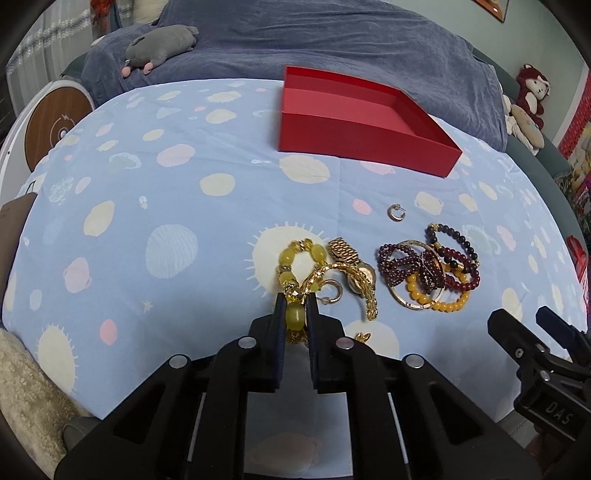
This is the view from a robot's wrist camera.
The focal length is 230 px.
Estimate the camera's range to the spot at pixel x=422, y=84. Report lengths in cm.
About 80.4 centimeters
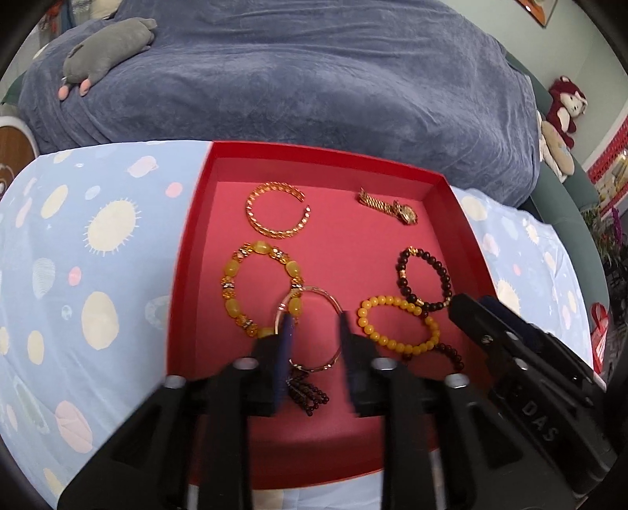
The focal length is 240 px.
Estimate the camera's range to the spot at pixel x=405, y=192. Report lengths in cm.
About 25.1 centimeters
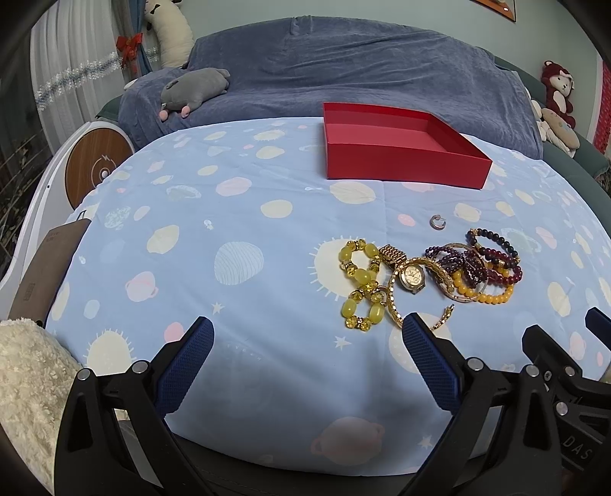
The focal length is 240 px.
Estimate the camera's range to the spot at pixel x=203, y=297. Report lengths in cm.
About 17.2 centimeters
